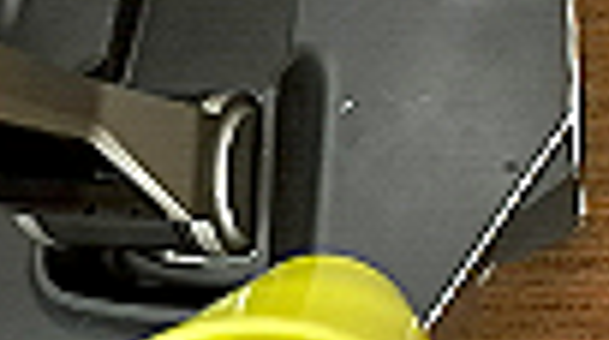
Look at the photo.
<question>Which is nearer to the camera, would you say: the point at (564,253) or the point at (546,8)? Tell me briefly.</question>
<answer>the point at (546,8)</answer>
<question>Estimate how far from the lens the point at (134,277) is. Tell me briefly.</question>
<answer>About 51.7 cm.</answer>
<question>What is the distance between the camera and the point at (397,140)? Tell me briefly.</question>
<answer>The point at (397,140) sits about 41.9 cm away.</answer>
